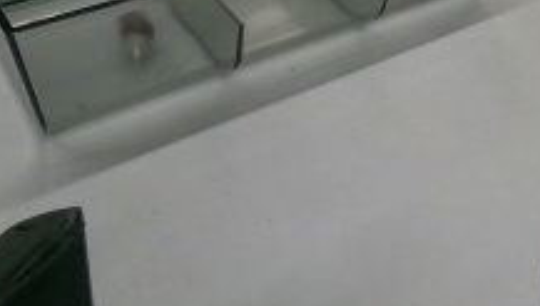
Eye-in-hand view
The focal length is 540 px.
Input: Estimate how far the point at <441, 60> lies from the point at <342, 200> in the physical scene.
(A) 16.6 cm
(B) 7.7 cm
Output: (B) 7.7 cm
Input: Distance between the point at <135, 23> and the point at <130, 153> please
(A) 2.5 cm
(B) 1.5 cm
(C) 6.4 cm
(D) 4.0 cm
Output: (D) 4.0 cm
Input: Along the viewing direction, how far away is the point at <135, 23>?
(A) 8.2 cm
(B) 4.8 cm
(C) 13.9 cm
Output: (C) 13.9 cm
Input: I need to know: is the point at <441, 60> nearer the camera than the point at <342, 200> is?
(A) No
(B) Yes
Output: (A) No
Input: Tell me which of the point at <496, 70> and the point at <404, 245> is more distant from the lens.
(A) the point at <404, 245>
(B) the point at <496, 70>
Output: (B) the point at <496, 70>
